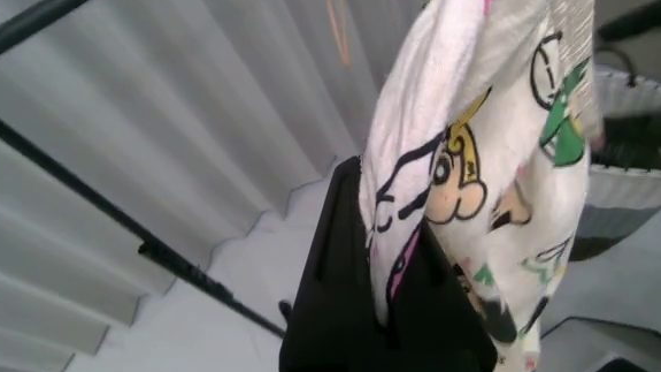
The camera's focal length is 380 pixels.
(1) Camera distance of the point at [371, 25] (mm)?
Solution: about 1295 mm
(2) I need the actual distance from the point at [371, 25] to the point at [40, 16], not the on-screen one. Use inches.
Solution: about 38.8 in
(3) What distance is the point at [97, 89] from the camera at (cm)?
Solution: about 104.4 cm
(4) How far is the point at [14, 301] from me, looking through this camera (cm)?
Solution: about 127.4 cm
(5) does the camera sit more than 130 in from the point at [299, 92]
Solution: no
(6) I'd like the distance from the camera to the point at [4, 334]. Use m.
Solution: about 1.309 m
